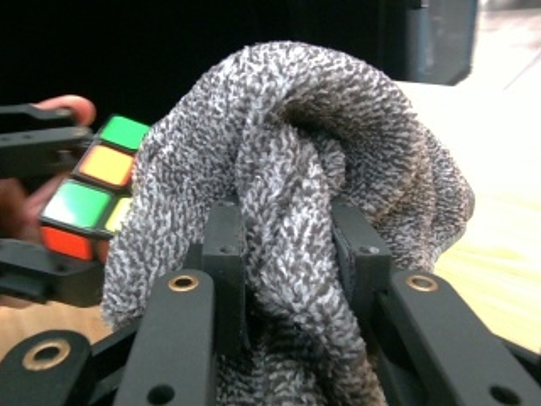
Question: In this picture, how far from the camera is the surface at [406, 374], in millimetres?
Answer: 68 mm

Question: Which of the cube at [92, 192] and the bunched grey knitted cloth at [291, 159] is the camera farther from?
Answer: The cube

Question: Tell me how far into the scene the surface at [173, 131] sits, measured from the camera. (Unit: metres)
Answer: 0.092 m

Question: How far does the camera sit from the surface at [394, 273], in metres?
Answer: 0.076 m

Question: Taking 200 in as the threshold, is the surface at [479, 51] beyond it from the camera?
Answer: No

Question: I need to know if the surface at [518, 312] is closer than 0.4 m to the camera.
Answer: Yes

